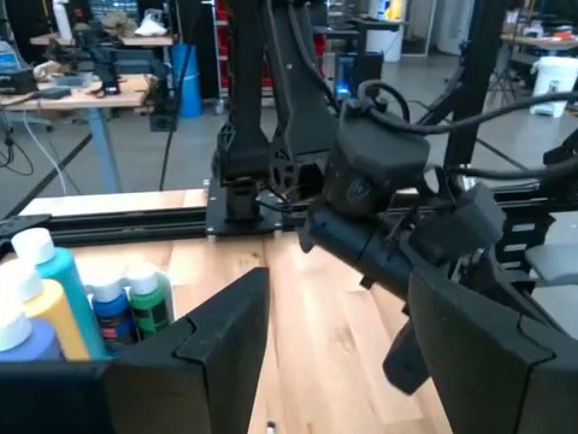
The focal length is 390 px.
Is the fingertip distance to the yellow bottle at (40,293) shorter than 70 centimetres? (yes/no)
yes
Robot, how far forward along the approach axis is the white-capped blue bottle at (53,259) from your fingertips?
approx. 21.2 centimetres
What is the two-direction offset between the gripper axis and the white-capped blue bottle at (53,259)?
left: 23.5 centimetres, then down: 9.4 centimetres
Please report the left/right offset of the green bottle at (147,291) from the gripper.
left: 16.9 centimetres
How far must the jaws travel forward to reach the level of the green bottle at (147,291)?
approx. 24.1 centimetres
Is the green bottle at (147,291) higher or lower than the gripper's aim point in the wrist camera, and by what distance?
down: 14.1 centimetres
